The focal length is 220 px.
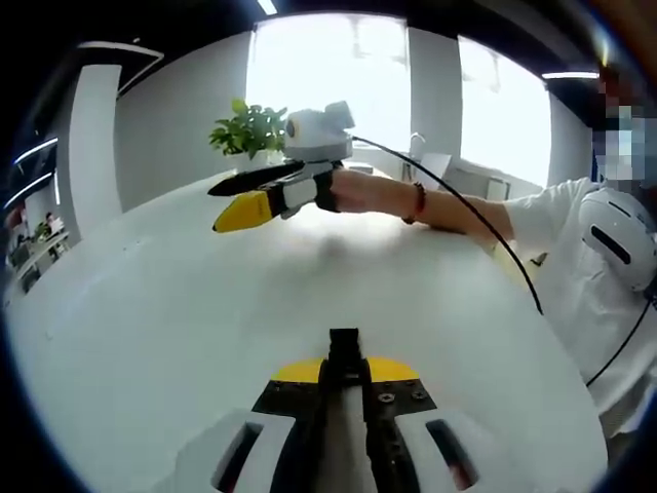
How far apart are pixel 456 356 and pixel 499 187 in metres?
2.65

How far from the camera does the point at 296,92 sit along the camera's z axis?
1.68 m

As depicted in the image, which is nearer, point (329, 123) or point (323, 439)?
point (323, 439)

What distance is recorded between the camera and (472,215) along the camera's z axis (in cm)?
28.5

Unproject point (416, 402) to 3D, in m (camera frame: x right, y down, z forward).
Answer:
(0.029, 0.053, 0.062)

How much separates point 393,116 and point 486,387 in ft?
7.40

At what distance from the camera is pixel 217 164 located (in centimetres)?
191.0

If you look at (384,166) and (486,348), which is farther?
(384,166)

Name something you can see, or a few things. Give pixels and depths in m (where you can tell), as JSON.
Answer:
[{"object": "potted plant", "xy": [249, 128], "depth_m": 0.647}, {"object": "black cable", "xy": [482, 221]}, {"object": "white table", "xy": [154, 329]}]

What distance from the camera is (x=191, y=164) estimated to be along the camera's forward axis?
6.135ft

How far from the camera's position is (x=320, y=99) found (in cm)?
171.8

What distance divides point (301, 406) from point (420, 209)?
275 millimetres

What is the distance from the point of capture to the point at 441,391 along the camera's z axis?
98mm

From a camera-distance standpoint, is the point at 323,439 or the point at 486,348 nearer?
the point at 323,439

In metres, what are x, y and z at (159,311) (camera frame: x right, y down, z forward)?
(-0.163, 0.050, 0.144)

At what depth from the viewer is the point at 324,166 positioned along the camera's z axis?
19.7 centimetres

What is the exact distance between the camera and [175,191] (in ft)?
2.67

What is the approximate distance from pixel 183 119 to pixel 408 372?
283.6cm
